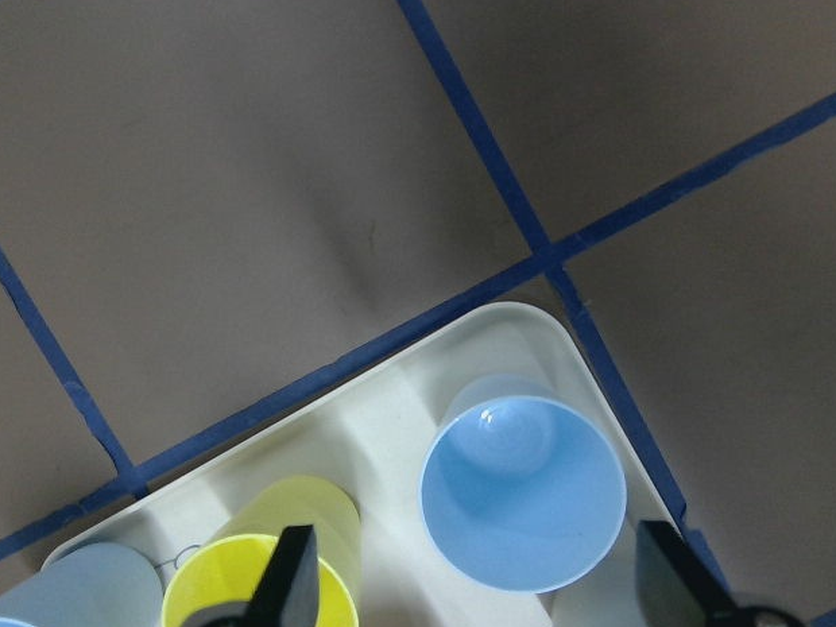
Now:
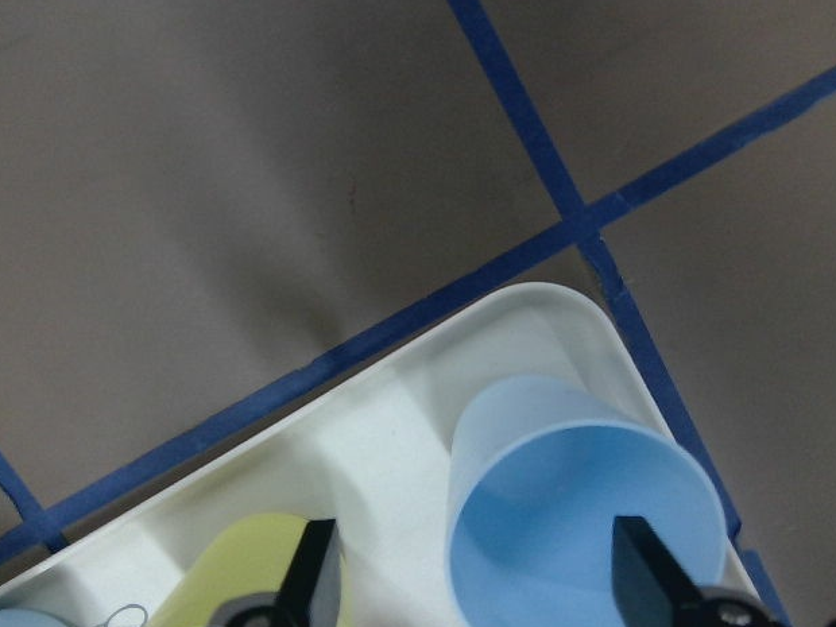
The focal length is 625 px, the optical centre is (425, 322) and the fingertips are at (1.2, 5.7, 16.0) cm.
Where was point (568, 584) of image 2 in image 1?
[527, 534]
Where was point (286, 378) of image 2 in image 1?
[319, 371]
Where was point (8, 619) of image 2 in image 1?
[102, 550]
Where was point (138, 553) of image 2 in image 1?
[201, 504]
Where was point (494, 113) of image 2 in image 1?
[479, 173]
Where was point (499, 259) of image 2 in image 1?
[482, 284]
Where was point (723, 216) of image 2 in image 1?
[662, 253]
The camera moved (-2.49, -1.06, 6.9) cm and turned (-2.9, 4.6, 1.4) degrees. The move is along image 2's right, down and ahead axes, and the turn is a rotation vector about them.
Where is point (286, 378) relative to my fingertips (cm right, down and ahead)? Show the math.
In image 1: (319, 371)
Lens distortion: small
Corrected for the turn = (319, 371) rotated by (2.9, -4.6, -1.4) degrees = (268, 343)
Disparity in y = 343 - 378 = -35 px
Pixels from centre = 343 - 322 = 21 px
Depth = (focal length * move down - pixels from centre * move ahead) / disparity = (625 * (-1.06) - 21 * 6.9) / (-35) = (-662.5 - 144.9) / (-35) = -807.4 / (-35) = 23.1 cm
Right of the camera = (x - centre x) * depth / focal length = (286 - 425) * 23.1 / 625 = -5.1 cm
Down from the camera = (y - centre y) * depth / focal length = (378 - 322) * 23.1 / 625 = 2.1 cm
From the fingertips = (right, down, depth) - fingertips = (-5.1, 2.1, 23.1) - (1.2, 5.7, 16.0) = (-6.3, -3.6, 7.1) cm
Is that point where the fingertips would close? no
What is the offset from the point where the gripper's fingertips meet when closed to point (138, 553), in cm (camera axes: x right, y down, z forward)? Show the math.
In image 1: (201, 504)
Lens distortion: small
Corrected for the turn = (201, 504) rotated by (2.9, -4.6, -1.4) degrees = (150, 482)
Disparity in y = 482 - 553 = -71 px
Pixels from centre = 482 - 322 = 160 px
Depth = (focal length * move down - pixels from centre * move ahead) / disparity = (625 * (-1.06) - 160 * 6.9) / (-71) = (-662.5 - 1104) / (-71) = -1766.5 / (-71) = 24.9 cm
Right of the camera = (x - centre x) * depth / focal length = (138 - 425) * 24.9 / 625 = -11.4 cm
Down from the camera = (y - centre y) * depth / focal length = (553 - 322) * 24.9 / 625 = 9.2 cm
From the fingertips = (right, down, depth) - fingertips = (-11.4, 9.2, 24.9) - (1.2, 5.7, 16.0) = (-12.6, 3.5, 8.9) cm
Is that point where the fingertips would close? no
